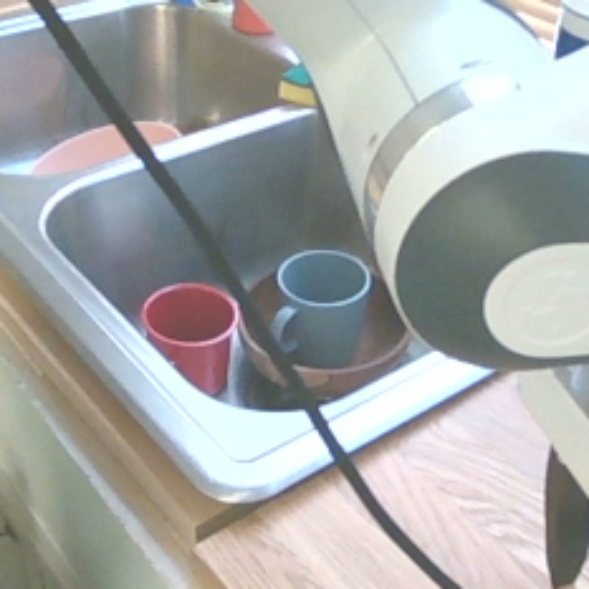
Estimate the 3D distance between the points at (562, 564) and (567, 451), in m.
0.086
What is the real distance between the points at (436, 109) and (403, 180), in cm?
2.8
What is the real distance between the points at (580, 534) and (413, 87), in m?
0.287
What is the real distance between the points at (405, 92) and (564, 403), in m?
0.201
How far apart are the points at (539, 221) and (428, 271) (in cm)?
3.8
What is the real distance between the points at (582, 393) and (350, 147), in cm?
14.1
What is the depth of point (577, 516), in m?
0.516
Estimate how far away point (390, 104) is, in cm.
36.0
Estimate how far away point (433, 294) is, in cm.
31.8
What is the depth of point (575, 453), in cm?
47.9
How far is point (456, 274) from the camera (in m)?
0.310
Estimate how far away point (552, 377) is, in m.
0.491
